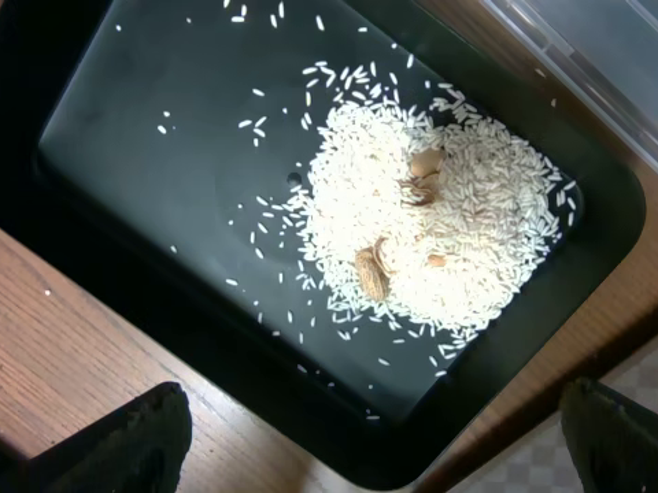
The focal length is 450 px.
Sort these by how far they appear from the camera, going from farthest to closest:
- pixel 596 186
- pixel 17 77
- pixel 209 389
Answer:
pixel 209 389
pixel 17 77
pixel 596 186

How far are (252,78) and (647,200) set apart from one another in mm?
203

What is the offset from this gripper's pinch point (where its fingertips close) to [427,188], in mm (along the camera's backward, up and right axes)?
(-119, 62, 40)

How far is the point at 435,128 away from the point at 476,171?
2.9 centimetres

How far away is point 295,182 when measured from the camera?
0.230 m

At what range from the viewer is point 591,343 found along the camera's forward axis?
0.723ft

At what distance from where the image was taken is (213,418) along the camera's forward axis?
27.2 cm

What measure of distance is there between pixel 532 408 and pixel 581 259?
0.092m

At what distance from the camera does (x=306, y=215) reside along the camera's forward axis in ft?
0.761

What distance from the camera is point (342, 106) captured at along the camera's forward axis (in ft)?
0.717

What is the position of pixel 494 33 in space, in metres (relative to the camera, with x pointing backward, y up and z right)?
(-0.200, 0.099, 0.077)

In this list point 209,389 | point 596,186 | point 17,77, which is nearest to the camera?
point 596,186

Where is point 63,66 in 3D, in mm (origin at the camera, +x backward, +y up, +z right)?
(-238, 91, -134)

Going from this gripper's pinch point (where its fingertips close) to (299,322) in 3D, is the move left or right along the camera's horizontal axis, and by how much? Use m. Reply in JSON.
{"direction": "left", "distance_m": 0.024}

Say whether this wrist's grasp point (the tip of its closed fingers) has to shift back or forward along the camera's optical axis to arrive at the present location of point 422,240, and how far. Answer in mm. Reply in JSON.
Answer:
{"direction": "forward", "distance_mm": 124}

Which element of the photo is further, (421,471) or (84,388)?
(84,388)

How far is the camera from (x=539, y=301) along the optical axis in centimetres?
20.6

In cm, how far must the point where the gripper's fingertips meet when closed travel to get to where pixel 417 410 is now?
16.2

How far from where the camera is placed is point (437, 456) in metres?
0.203

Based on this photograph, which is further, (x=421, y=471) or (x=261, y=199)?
(x=261, y=199)

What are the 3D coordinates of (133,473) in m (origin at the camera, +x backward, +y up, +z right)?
(-0.086, -0.042, -0.036)

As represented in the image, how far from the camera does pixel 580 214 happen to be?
207mm

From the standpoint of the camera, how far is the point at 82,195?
0.255 m

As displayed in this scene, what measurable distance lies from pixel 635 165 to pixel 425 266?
0.112 meters

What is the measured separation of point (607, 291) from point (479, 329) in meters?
0.068

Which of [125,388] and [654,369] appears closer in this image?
[654,369]
